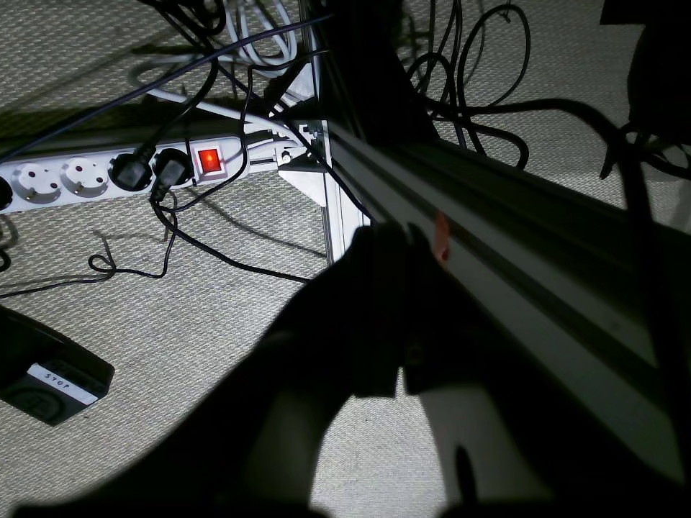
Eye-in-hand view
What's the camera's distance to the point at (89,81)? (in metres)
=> 0.483 metres
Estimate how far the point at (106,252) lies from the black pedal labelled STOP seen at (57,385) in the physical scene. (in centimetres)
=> 21.3 centimetres
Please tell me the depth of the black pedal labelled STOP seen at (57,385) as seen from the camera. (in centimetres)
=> 60.8 centimetres
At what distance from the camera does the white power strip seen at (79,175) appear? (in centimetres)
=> 45.1 centimetres
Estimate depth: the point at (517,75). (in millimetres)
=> 616 millimetres
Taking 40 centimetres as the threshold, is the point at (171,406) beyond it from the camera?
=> yes
